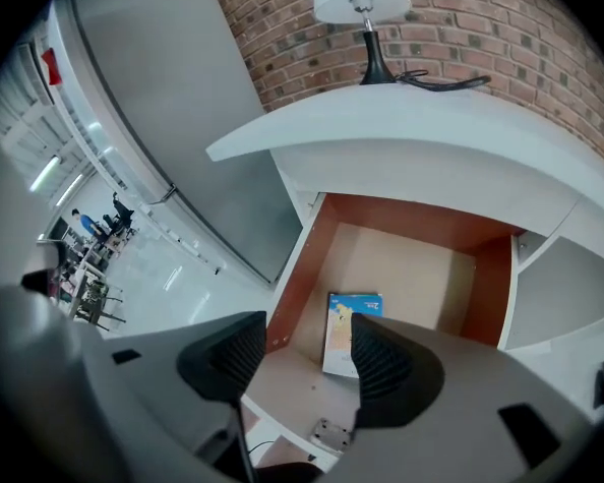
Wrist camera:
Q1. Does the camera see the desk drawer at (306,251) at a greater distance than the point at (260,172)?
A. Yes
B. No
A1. B

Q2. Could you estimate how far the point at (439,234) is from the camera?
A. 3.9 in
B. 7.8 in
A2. B

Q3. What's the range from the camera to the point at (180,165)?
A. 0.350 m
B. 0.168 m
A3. A

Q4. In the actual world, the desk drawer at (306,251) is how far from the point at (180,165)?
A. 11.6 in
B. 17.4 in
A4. B

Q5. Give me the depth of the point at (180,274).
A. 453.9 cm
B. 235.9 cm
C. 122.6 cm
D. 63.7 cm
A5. C

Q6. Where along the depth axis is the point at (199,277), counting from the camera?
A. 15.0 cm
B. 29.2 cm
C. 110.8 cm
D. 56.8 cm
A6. C

